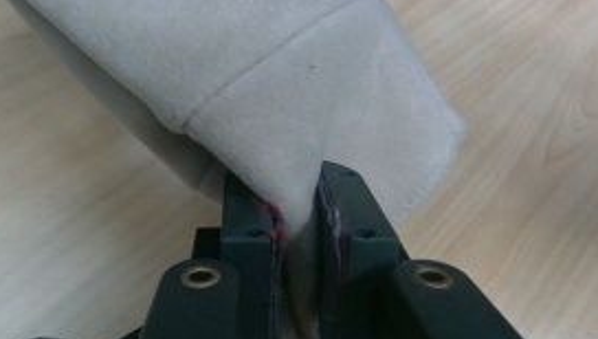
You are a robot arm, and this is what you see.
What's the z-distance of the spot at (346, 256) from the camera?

~3.1 in

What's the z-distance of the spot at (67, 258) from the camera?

~7.0 in

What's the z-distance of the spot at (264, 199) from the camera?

~3.7 in

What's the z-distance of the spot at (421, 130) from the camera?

~4.8 in

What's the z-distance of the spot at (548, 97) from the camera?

~11.2 in

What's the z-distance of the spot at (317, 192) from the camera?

~3.9 in

